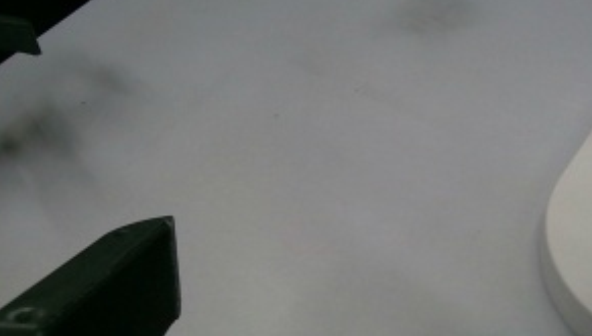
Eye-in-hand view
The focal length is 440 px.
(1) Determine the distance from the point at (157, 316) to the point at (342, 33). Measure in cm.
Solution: 28.7 centimeters
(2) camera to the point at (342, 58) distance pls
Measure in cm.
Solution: 31.7 centimeters
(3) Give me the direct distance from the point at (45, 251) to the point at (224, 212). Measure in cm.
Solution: 14.1 centimeters
